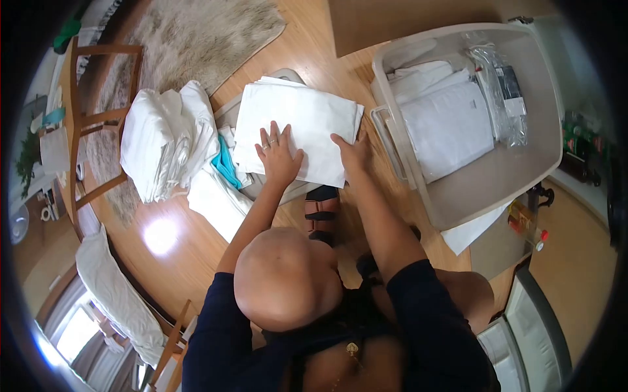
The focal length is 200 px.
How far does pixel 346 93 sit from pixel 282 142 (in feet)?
0.686

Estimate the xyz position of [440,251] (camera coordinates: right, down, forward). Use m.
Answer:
(0.445, 0.180, 0.603)

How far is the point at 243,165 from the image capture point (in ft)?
1.615

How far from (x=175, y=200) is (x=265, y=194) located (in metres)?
0.551

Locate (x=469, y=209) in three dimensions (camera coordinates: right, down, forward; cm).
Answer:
(33.1, 1.8, 34.2)

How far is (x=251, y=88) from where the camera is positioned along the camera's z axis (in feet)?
1.402

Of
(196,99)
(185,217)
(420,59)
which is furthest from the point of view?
(185,217)

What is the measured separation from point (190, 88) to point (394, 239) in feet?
2.107

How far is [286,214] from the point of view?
24.58 inches

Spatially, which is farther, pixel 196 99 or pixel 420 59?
pixel 196 99

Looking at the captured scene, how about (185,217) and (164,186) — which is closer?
(164,186)

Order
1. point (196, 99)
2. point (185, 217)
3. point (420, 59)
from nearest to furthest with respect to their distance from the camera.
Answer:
point (420, 59) → point (196, 99) → point (185, 217)

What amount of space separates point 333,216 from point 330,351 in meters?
0.391

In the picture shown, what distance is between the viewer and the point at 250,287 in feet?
0.646

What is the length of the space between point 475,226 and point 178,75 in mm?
1123

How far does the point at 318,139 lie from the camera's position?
18.09 inches

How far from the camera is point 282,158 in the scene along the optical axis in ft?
1.371

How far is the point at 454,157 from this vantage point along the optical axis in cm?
39.6

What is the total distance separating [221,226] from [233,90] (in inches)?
18.55

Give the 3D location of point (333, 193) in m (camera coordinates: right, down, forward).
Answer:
(0.049, -0.020, 0.554)

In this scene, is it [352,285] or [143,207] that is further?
[143,207]

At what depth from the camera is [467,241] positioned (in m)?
0.562

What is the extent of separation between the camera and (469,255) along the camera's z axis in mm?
591
